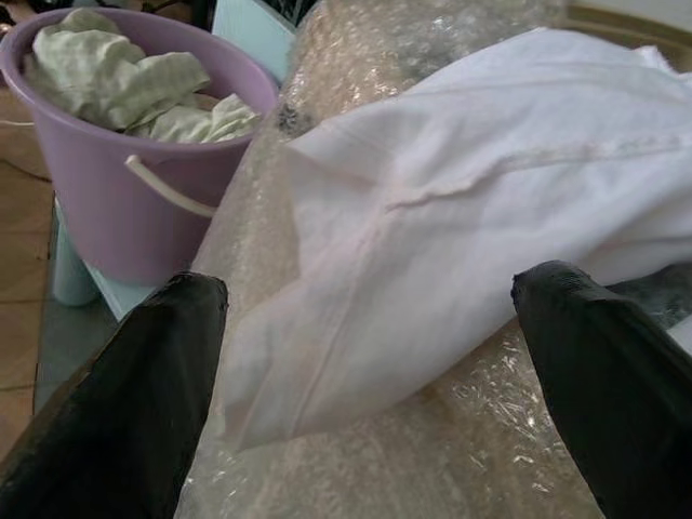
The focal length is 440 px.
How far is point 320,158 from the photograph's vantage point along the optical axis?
141 mm

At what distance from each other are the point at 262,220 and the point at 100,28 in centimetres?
49.7

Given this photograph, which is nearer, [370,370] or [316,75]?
[370,370]

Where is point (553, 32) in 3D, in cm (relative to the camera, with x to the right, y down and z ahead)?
(7.8, -8.2, 16.3)

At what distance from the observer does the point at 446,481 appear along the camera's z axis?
0.139 meters

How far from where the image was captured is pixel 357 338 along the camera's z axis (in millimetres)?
121

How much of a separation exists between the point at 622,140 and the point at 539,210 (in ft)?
0.115

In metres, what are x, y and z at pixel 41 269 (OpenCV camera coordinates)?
(-0.647, 0.035, 0.938)

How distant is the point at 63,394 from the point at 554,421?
8.9 centimetres

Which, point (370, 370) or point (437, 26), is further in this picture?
point (437, 26)

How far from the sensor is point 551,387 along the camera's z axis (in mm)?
89

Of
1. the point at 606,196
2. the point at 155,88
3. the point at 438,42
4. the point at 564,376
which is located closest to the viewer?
the point at 564,376

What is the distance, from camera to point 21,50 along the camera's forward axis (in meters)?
0.475

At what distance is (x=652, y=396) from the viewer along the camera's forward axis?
6.1cm

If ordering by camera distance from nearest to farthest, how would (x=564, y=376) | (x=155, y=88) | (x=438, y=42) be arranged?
(x=564, y=376) → (x=438, y=42) → (x=155, y=88)

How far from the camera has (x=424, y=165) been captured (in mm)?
121

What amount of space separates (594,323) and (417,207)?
55 mm

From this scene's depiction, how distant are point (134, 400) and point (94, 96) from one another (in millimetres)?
537

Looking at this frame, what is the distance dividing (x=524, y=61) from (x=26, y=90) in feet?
1.603

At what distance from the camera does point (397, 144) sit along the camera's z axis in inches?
5.19

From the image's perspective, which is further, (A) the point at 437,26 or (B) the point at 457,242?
(A) the point at 437,26

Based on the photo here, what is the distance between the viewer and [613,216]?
0.113 m

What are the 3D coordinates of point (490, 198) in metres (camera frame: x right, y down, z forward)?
(0.040, -0.015, 0.118)
